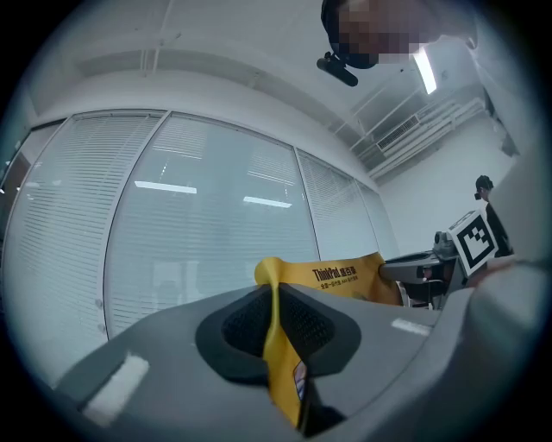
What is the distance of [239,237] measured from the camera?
0.579m

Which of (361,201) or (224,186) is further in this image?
(361,201)

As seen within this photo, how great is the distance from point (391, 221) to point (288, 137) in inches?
94.94

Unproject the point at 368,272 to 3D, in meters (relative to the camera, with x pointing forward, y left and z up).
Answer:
(0.177, -0.150, -0.084)

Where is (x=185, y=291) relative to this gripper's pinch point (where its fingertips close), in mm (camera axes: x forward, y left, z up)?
(283, 342, -210)

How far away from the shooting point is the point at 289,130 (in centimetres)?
122.3

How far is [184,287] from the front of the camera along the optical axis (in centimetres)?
39.4

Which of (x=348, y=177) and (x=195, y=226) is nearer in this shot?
(x=195, y=226)

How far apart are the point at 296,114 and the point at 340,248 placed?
1876mm

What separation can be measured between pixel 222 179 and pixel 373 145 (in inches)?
112.89

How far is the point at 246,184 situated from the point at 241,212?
7.26 inches

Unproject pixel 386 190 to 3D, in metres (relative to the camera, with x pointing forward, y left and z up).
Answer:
(2.188, -2.300, 0.631)

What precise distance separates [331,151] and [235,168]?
148.6 centimetres

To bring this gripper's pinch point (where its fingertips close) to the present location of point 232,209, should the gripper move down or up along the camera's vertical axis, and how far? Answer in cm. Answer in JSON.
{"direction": "up", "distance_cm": 10.9}

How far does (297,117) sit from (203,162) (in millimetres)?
1596

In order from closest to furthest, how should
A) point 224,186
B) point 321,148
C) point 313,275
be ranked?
point 313,275 < point 224,186 < point 321,148

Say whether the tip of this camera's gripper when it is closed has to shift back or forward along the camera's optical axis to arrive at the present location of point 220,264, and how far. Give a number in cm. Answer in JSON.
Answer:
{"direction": "forward", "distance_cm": 38.6}

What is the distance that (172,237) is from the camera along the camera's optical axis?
43.7cm

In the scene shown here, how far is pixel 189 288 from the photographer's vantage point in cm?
40.3

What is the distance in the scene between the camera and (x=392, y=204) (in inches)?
81.08

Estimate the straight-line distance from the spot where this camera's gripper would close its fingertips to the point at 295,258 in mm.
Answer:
604

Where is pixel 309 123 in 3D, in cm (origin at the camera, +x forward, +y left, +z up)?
(164.8, -49.7, 146.1)

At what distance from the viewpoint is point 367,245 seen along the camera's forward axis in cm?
116.0

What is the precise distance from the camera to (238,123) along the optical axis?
2.828 ft

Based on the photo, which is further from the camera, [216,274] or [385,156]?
[385,156]

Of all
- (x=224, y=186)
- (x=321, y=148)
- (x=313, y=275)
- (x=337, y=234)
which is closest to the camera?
(x=313, y=275)

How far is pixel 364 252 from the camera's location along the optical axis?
1077 mm
